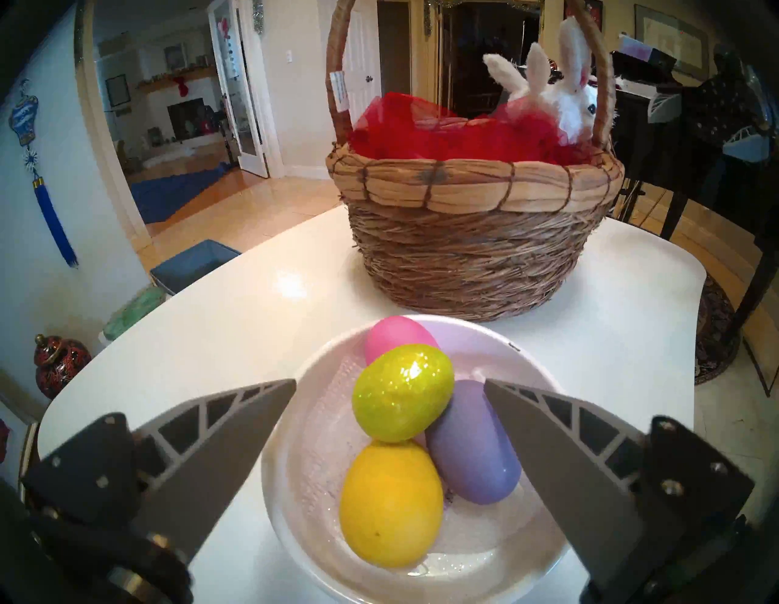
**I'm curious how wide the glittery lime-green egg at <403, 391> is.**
~4.4cm

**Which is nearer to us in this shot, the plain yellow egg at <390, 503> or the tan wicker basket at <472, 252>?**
The plain yellow egg

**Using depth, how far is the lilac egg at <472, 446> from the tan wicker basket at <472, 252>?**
~11.9cm

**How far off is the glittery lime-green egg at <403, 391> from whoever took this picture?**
~10.8cm

